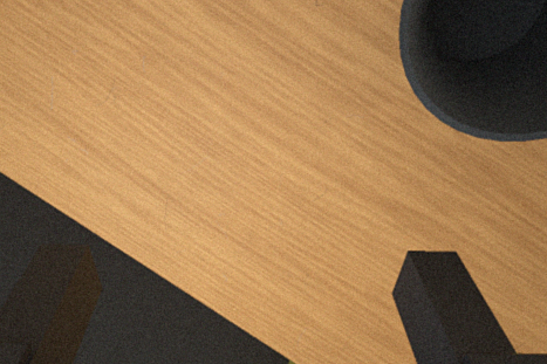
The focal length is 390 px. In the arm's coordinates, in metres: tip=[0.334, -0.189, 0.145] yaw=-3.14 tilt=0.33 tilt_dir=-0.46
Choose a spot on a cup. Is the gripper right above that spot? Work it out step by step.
Cup: pixel (512, 38)
Where the gripper would land: (328, 113)
Gap right in the picture ~ 0.094 m
Gap up in the picture ~ 0.050 m
Picture right, in the arm's axes = (cos(yaw), sin(yaw)) = (cos(-3.14), sin(-3.14)) = (-1.000, -0.002)
Picture up, in the arm's axes = (-sin(yaw), cos(yaw)) = (0.002, -1.000)
Move = gap right * picture right + gap up * picture up = 0.094 * (-1.000, -0.002) + 0.050 * (0.002, -1.000) = (-0.094, -0.050) m
Goal = tip + move = (0.334, -0.189) + (-0.094, -0.050) = (0.240, -0.239) m
Length of the move = sqrt((-0.094)**2 + (-0.050)**2) = 0.106 m
Lined up (within 0.02 m)? 0.106 >= 0.02, so no
